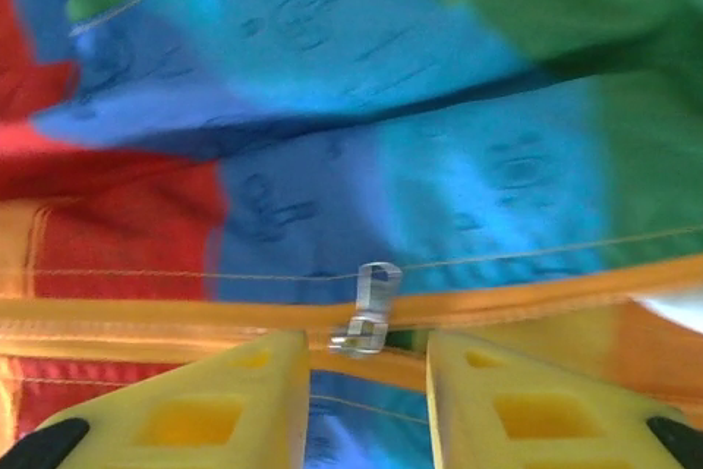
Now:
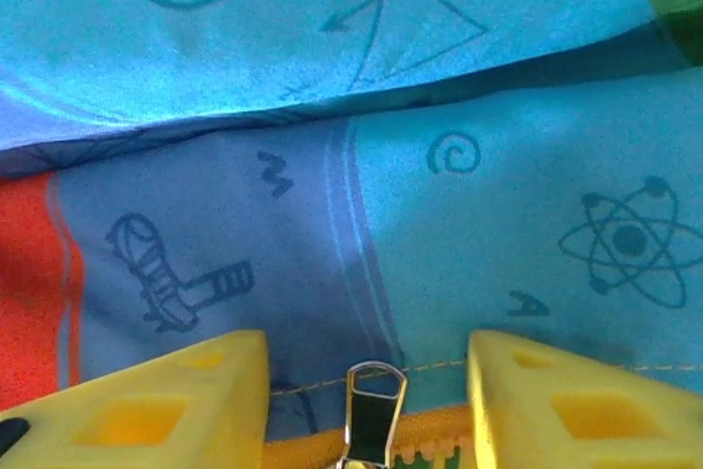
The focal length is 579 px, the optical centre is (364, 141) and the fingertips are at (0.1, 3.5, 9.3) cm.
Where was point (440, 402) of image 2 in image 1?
[423, 290]
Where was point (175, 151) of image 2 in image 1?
[287, 144]
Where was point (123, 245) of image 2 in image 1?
[249, 190]
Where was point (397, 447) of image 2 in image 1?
[394, 317]
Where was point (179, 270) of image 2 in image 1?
[277, 203]
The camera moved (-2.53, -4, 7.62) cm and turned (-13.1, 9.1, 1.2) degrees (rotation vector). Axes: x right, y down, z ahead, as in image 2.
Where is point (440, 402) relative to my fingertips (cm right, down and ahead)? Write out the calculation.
Match in image 1: (423, 290)
Lens distortion: small
Corrected for the turn = (423, 290) rotated by (13.1, -9.1, -1.2) degrees = (332, 154)
Shift in y = 154 - 402 = -248 px
Pixels from centre = 154 - 141 = 13 px
Depth = (focal length * move down - pixels from centre * move ahead) / shift = (579 * (-4) - 13 * 7.62) / (-248) = (-2316 - 99.06) / (-248) = -2415.06 / (-248) = 9.7 cm
Right of the camera = (x - centre x) * depth / focal length = (440 - 364) * 9.7 / 579 = 1.3 cm
Down from the camera = (y - centre y) * depth / focal length = (402 - 141) * 9.7 / 579 = 4.4 cm
From the fingertips = (right, down, depth) - fingertips = (1.3, 4.4, 9.7) - (0.1, 3.5, 9.3) = (1.2, 0.9, 0.4) cm
Between the fingers? maybe
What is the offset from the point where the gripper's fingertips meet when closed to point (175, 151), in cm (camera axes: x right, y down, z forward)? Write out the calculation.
Match in image 1: (287, 144)
Lens distortion: small
Corrected for the turn = (287, 144) rotated by (13.1, -9.1, -1.2) degrees = (186, 10)
Shift in y = 10 - 151 = -141 px
Pixels from centre = 10 - 141 = -131 px
Depth = (focal length * move down - pixels from centre * move ahead) / shift = (579 * (-4) - (-131) * 7.62) / (-141) = (-2316 - (-998.22)) / (-141) = -1317.78 / (-141) = 9.3 cm
Right of the camera = (x - centre x) * depth / focal length = (175 - 364) * 9.3 / 579 = -3.0 cm
Down from the camera = (y - centre y) * depth / focal length = (151 - 141) * 9.3 / 579 = 0.2 cm
From the fingertips = (right, down, depth) - fingertips = (-3.0, 0.2, 9.3) - (0.1, 3.5, 9.3) = (-3.1, -3.3, 0.0) cm
Between the fingers? no
